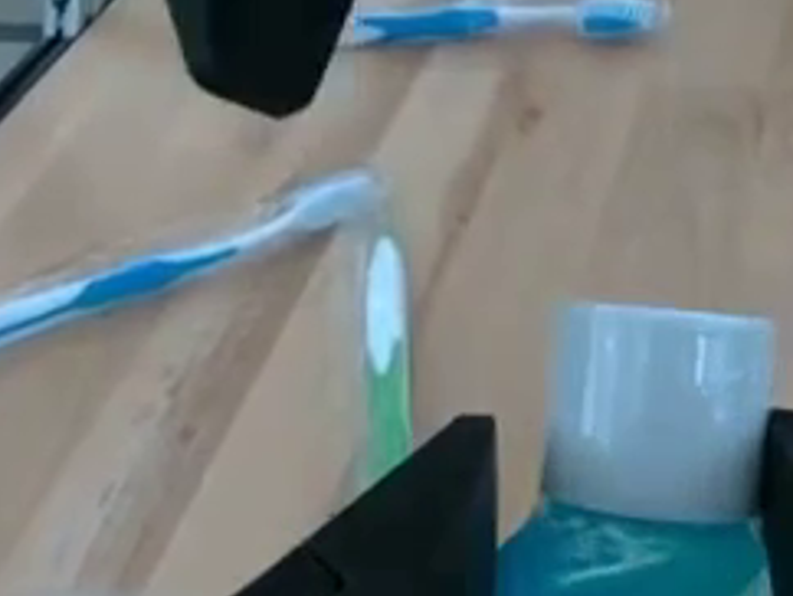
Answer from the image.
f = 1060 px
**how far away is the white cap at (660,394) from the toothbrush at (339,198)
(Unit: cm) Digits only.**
29.4

